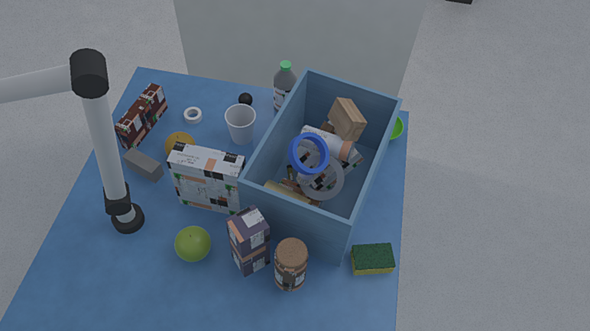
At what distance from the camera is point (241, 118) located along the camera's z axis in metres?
1.33

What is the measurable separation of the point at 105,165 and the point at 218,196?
28.1cm

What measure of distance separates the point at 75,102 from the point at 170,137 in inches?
50.74

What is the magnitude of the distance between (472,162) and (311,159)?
51.58 inches

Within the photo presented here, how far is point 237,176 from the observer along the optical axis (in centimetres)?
104.6

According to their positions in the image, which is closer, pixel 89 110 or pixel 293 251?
pixel 89 110

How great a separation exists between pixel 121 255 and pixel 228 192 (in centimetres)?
30.0

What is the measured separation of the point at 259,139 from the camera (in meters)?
1.34

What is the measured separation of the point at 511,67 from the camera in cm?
254.6

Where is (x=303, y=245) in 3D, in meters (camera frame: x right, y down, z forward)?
(0.017, 0.171, 1.002)

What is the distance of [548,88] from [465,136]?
0.62 metres

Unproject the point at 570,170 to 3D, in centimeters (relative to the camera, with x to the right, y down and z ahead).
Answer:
(128.3, 2.3, 217.2)

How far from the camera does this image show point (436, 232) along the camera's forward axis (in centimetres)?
196.5

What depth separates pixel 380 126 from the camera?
1.25 m

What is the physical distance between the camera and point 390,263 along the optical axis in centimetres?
110.4

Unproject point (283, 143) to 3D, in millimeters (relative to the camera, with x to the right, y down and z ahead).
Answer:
(-29, -57, 1239)

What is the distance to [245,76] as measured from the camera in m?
1.95

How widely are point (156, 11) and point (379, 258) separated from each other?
2150 millimetres

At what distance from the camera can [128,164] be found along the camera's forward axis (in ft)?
4.10
